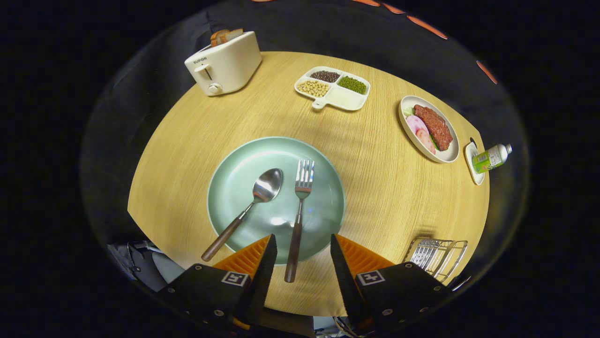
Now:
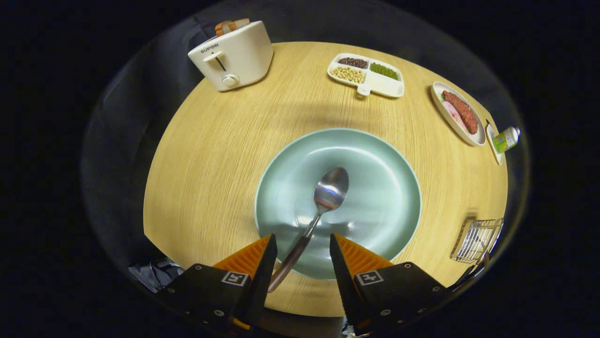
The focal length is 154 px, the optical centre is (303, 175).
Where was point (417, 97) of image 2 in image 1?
[380, 111]
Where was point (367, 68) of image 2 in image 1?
[335, 82]
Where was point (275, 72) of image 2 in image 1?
[254, 83]
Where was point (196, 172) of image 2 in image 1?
[177, 161]
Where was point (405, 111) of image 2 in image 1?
[359, 125]
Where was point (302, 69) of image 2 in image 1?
[277, 81]
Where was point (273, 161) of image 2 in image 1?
[226, 159]
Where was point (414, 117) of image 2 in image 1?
[367, 130]
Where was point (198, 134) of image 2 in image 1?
[184, 130]
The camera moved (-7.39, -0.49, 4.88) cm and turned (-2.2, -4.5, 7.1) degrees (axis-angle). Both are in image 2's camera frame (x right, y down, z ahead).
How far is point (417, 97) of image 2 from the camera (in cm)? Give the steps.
Same point in image 1: (380, 111)
Lens distortion: too large to triangulate
Depth by eye ≈ 22.8 cm
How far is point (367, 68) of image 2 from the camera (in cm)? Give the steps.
Same point in image 1: (335, 82)
Lens distortion: too large to triangulate
Depth by eye ≈ 24.2 cm
